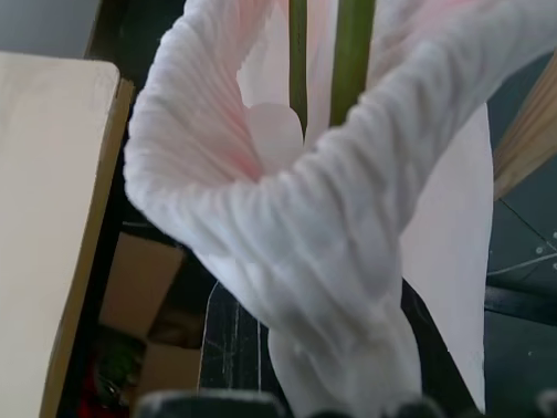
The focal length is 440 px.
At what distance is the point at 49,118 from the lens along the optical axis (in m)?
0.413

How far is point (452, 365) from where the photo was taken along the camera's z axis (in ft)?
0.239

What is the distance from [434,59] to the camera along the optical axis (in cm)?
7.5

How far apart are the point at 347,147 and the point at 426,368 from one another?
0.127 feet

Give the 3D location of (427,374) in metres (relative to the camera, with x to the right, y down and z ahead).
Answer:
(0.024, 0.026, 0.071)

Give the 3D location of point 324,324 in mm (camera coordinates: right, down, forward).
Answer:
(8, 20, 77)

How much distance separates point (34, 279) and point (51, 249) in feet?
0.102

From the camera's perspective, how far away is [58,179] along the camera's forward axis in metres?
0.394

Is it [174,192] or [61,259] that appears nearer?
[174,192]

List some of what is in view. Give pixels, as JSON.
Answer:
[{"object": "green stem", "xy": [298, 27]}]

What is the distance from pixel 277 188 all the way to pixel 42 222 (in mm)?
386

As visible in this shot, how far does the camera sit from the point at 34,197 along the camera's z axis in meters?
0.402

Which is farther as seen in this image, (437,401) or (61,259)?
(61,259)

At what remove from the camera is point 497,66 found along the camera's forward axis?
7.5 centimetres

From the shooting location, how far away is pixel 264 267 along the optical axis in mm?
74

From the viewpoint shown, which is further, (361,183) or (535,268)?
(535,268)

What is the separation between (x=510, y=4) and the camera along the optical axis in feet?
0.245

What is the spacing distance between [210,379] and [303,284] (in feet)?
0.069
